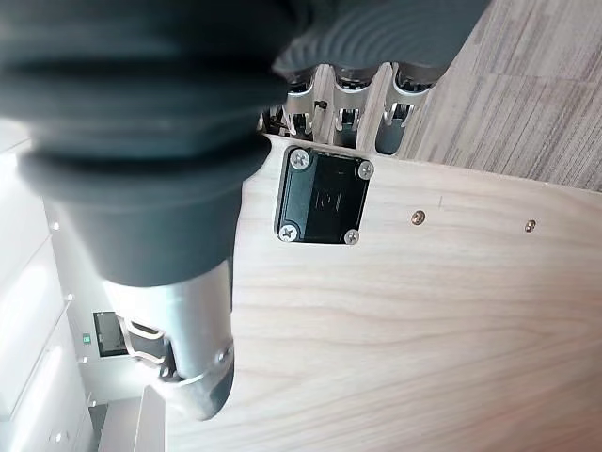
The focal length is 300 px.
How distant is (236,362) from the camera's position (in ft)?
0.65

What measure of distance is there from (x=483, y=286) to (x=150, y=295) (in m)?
0.26

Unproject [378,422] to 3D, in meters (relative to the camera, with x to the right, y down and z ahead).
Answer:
(0.079, 0.156, 0.255)

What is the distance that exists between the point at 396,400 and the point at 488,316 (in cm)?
10.5

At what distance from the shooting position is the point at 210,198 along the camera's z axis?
0.06 meters

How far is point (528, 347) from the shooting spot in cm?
27.3

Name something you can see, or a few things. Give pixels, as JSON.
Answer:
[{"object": "black plate", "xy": [320, 199]}]

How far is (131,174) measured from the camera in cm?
5.3

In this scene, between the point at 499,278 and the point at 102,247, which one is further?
the point at 499,278

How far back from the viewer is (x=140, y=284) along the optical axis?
6.8 cm

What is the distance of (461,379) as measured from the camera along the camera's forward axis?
0.27 m

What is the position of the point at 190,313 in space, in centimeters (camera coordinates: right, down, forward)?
(-2.4, 1.8, 7.5)

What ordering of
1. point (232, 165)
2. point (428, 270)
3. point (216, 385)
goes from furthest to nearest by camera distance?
point (428, 270) > point (216, 385) > point (232, 165)

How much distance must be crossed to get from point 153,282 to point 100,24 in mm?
48

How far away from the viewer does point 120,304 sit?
0.07 m

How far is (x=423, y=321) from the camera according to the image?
0.24 metres

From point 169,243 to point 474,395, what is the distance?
322 millimetres
